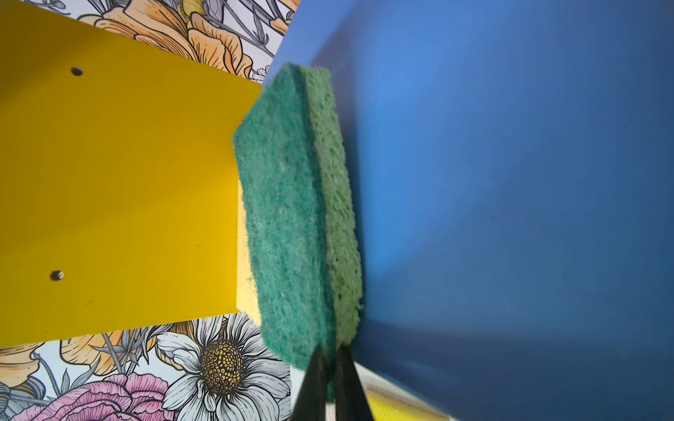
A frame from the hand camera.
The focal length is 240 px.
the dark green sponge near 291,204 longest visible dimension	9.7 centimetres.
